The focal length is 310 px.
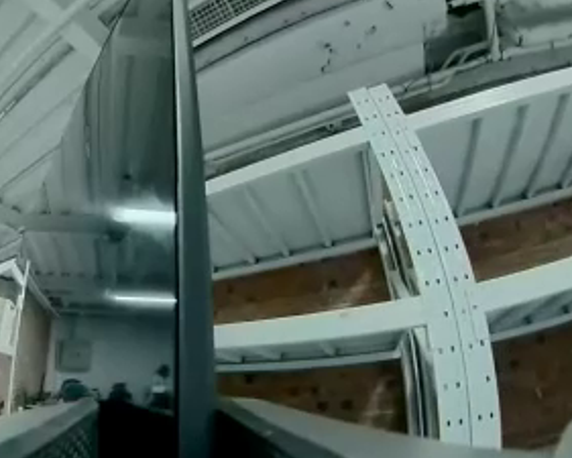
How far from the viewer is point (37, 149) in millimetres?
1696

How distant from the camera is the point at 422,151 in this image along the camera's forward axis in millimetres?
734

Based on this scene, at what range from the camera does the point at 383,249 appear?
1239mm

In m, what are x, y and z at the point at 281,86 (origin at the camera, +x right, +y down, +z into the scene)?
(0.013, -0.655, 1.425)

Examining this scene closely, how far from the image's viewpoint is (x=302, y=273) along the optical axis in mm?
1371

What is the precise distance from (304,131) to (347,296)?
82.2 centimetres

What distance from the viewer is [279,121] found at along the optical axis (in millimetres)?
1605

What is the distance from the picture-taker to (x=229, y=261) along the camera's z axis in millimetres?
1368

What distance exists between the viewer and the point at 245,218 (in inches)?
41.75

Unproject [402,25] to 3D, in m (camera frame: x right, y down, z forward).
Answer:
(0.539, -0.822, 1.250)

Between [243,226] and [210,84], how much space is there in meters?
0.71

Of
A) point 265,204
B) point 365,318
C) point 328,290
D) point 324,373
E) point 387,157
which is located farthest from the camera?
point 328,290

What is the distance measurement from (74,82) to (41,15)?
56.6cm

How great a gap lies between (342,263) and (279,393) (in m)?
0.58

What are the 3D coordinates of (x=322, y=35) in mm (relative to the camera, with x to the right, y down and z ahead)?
(199, -782, 1240)

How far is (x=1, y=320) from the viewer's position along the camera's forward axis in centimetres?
96.7

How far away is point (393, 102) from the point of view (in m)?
0.81

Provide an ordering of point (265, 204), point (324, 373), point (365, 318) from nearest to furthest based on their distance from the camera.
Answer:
point (365, 318) < point (265, 204) < point (324, 373)

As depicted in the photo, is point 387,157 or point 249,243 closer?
point 387,157

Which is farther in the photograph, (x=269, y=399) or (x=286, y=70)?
(x=286, y=70)

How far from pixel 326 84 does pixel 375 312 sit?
3.859ft

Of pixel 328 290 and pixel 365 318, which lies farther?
pixel 328 290

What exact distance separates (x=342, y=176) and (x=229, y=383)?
94.3 centimetres
